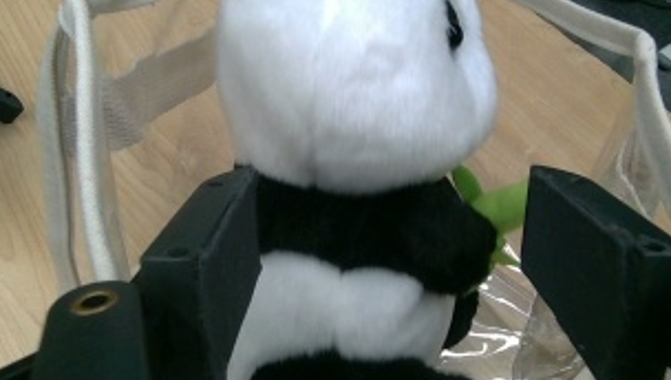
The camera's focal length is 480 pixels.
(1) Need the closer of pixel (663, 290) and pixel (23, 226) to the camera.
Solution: pixel (663, 290)
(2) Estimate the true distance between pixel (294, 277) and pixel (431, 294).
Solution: 1.9 in
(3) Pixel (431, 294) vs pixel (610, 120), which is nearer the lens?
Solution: pixel (431, 294)
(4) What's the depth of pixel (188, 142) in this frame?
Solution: 13.3 in
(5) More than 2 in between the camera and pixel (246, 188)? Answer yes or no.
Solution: yes
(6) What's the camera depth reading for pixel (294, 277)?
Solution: 5.9 in
